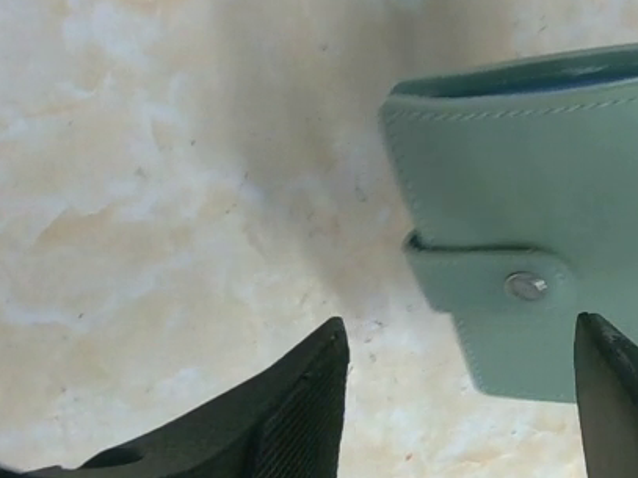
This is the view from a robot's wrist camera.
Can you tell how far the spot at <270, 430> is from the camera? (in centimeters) Approx. 9.0 cm
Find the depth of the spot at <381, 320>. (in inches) Approx. 9.6 in
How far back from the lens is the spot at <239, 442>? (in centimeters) Approx. 8.4 cm
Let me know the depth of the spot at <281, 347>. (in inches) Approx. 9.2 in
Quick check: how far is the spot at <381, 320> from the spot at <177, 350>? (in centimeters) Approx. 6.9 cm
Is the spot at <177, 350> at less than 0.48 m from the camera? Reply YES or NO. YES
